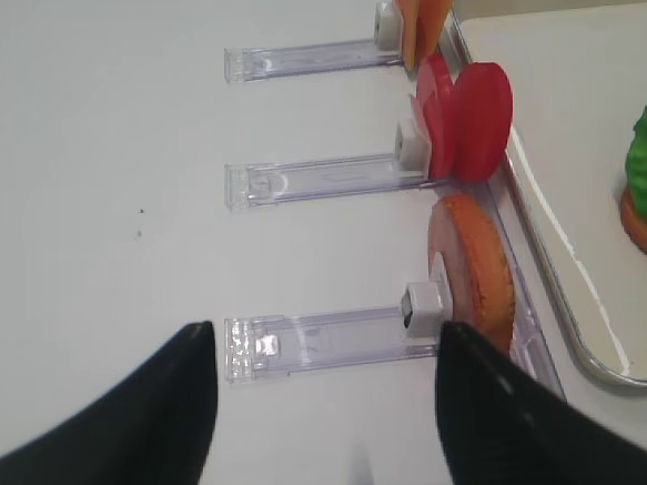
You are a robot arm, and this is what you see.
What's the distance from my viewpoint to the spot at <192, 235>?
about 15.5 in
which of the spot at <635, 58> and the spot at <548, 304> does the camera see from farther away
the spot at <635, 58>
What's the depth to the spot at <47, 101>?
about 19.1 in
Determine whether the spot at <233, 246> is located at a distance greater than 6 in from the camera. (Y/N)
Y
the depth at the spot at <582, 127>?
about 16.1 in
